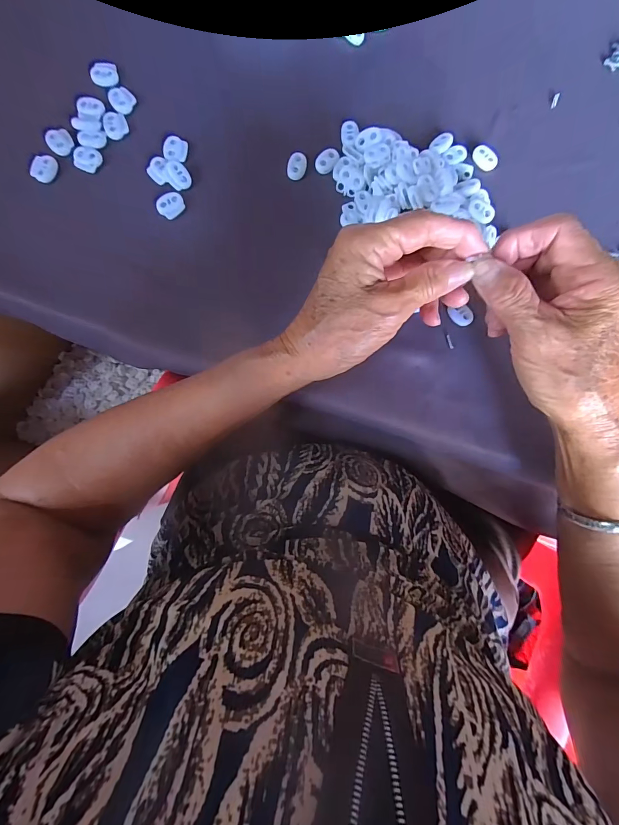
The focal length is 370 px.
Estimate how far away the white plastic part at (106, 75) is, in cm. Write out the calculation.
Edges: (89, 75), (119, 75)
Physical size ≈ 2.5 cm
Size in the image = 119 - 89 = 30 px
Depth = focal length × physical size / size in the image = 370 × 2.5 / 30 = 30.8 cm
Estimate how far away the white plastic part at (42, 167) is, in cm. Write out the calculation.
Edges: (29, 169), (59, 169)
Physical size ≈ 2.5 cm
Size in the image = 59 - 29 = 30 px
Depth = focal length × physical size / size in the image = 370 × 2.5 / 30 = 30.8 cm
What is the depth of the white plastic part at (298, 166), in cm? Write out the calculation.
Edges: (296, 152), (296, 181)
Physical size ≈ 2.5 cm
Size in the image = 181 - 152 = 29 px
Depth = focal length × physical size / size in the image = 370 × 2.5 / 29 = 31.9 cm
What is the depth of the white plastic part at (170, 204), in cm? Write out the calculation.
Edges: (159, 214), (182, 197)
Physical size ≈ 2.4 cm
Size in the image = √((182 - 159)² + (214 - 197)²) = 29 px
Depth = focal length × physical size / size in the image = 370 × 2.4 / 29 = 30.6 cm
